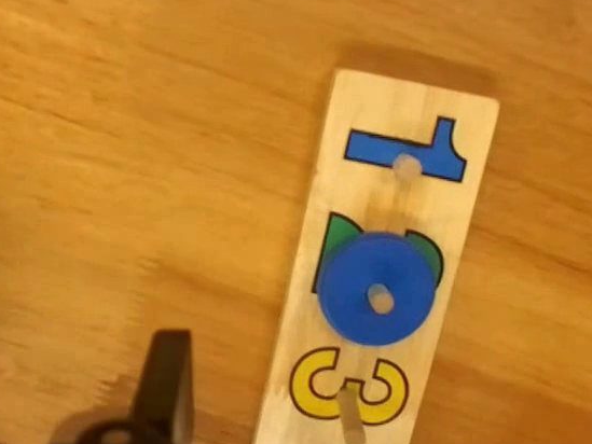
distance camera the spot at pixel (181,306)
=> 28 centimeters
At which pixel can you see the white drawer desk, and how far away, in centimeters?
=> Not found
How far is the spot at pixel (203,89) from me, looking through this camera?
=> 26 centimeters
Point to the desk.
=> (60,73)
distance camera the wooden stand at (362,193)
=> 27 centimeters
